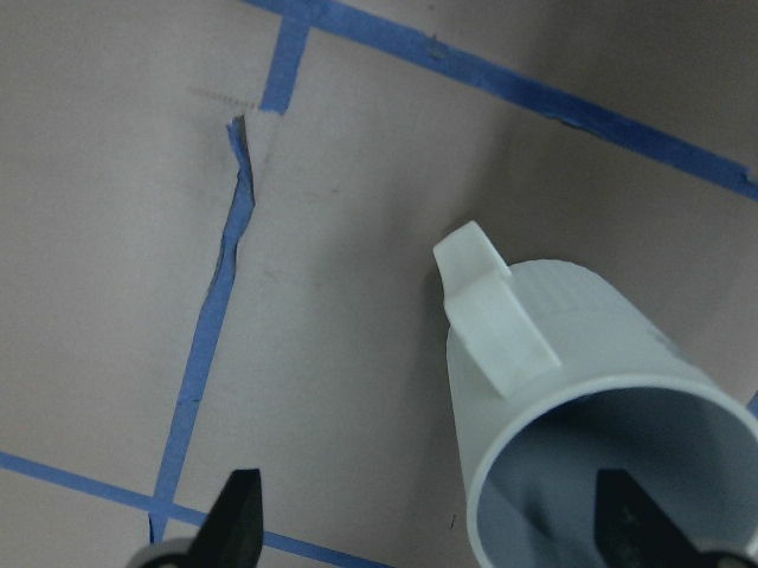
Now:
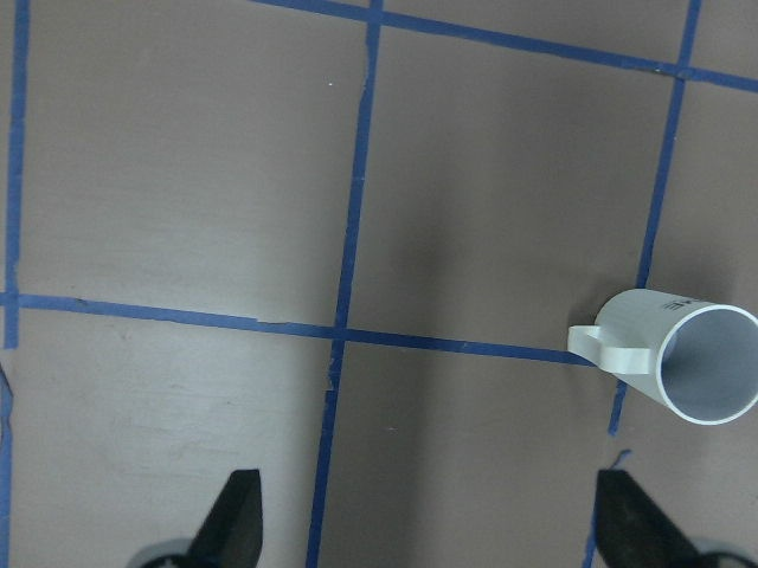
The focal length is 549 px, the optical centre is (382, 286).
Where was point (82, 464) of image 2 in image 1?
[343, 351]
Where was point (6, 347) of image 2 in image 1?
[265, 106]
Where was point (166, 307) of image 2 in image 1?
[596, 98]
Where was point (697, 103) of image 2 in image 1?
out of view
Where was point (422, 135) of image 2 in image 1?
out of view
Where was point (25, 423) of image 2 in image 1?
[267, 258]
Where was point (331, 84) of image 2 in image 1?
out of view
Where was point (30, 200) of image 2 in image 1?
out of view
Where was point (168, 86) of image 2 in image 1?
out of view
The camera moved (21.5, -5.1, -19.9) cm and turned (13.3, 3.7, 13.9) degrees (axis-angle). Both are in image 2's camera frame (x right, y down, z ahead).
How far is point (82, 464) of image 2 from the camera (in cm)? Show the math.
In image 1: (343, 351)
Lens distortion: small
Without the rotation = (343, 351) rotated by (-13.3, -3.7, -13.9) degrees = (338, 499)
Parallax in x = 338 - 82 = 256 px
Pixels from centre = 338 - 382 = -44 px
Depth = (focal length * move right - pixels from centre * move ahead) / parallax = (549 * 21.5 - (-44) * (-19.9)) / 256 = (11803.5 - 875.6) / 256 = 10927.9 / 256 = 42.7 cm
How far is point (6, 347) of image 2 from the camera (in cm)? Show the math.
In image 1: (265, 106)
Lens distortion: small
Without the rotation = (265, 106) rotated by (-13.3, -3.7, -13.9) degrees = (209, 273)
Parallax in x = 209 - 6 = 203 px
Pixels from centre = 209 - 382 = -173 px
Depth = (focal length * move right - pixels from centre * move ahead) / parallax = (549 * 21.5 - (-173) * (-19.9)) / 203 = (11803.5 - 3442.7) / 203 = 8360.8 / 203 = 41.2 cm
